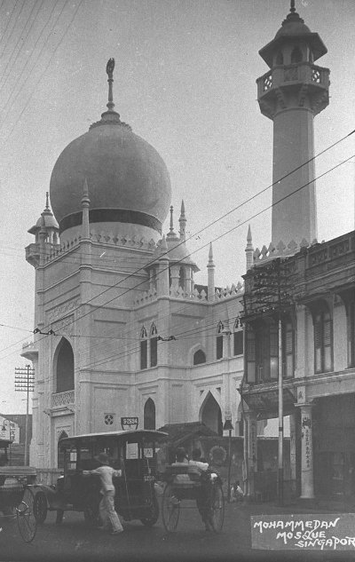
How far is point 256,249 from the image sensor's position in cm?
2108

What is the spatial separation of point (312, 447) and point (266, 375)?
95.4 inches

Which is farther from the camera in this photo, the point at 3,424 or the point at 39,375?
the point at 3,424

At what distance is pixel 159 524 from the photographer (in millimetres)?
11688

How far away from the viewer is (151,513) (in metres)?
11.5

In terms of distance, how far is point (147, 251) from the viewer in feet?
100

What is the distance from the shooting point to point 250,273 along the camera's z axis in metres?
18.6

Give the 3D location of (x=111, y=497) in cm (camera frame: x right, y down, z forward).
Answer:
(-89, 293, 1090)

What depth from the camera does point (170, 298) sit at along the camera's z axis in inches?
1145

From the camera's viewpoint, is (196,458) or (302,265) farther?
(302,265)

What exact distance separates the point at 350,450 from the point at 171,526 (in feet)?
15.1

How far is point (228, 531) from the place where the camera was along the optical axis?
1073 centimetres

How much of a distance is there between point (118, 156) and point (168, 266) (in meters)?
4.63

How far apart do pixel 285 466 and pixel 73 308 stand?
13.1 m

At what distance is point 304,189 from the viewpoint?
24.3 metres

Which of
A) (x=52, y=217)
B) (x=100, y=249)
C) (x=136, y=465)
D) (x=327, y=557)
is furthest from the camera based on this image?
(x=52, y=217)

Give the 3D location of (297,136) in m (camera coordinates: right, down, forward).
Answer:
(3.69, -4.44, 24.77)

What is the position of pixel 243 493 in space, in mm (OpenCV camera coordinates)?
(1411, 4525, 17203)

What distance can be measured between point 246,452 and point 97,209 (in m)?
15.1

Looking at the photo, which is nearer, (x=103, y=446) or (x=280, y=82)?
(x=103, y=446)

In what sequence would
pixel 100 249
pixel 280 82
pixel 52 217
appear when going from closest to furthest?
pixel 280 82 < pixel 100 249 < pixel 52 217

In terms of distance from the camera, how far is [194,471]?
11062 mm

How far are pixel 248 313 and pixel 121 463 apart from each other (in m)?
6.52
